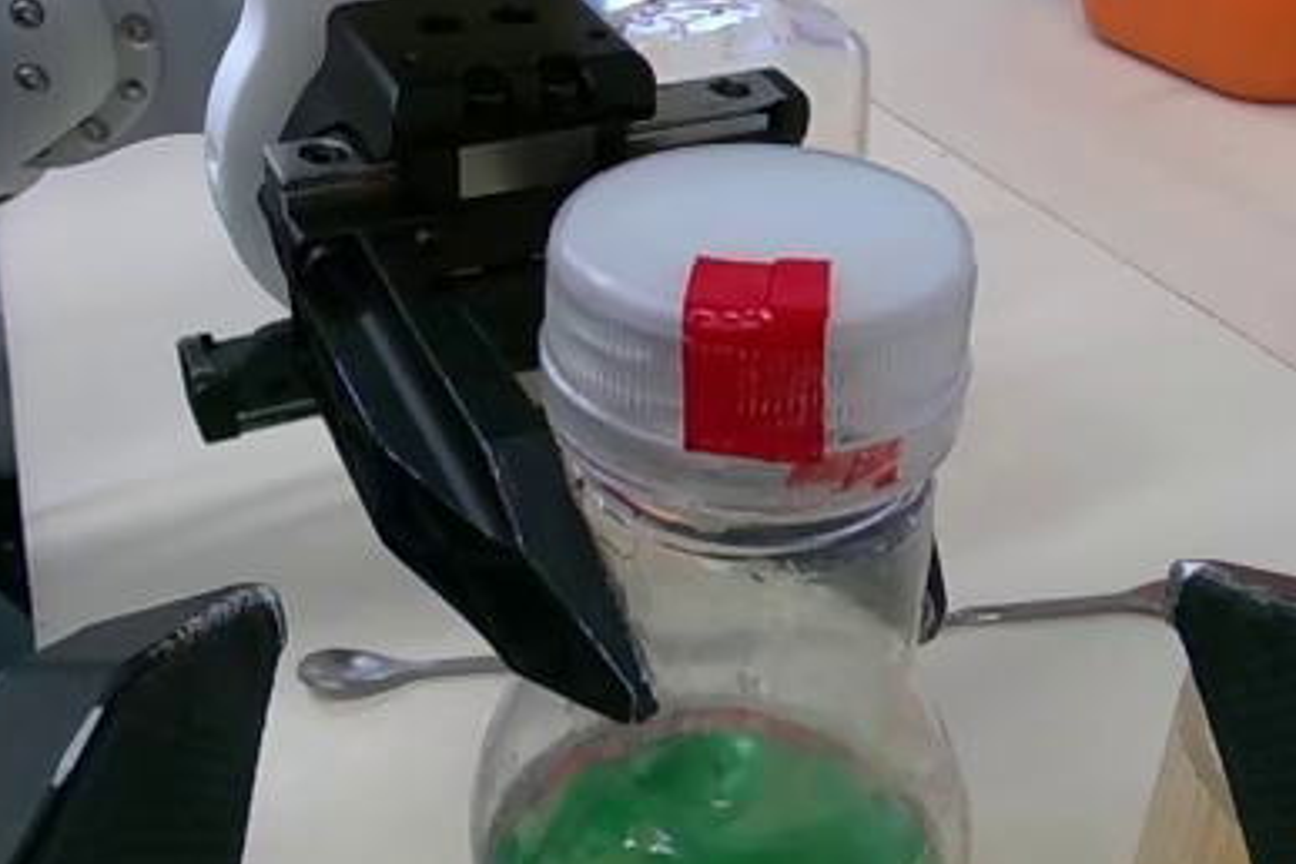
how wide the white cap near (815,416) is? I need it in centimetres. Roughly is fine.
3 cm
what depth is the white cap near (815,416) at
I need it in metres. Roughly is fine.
0.10 m
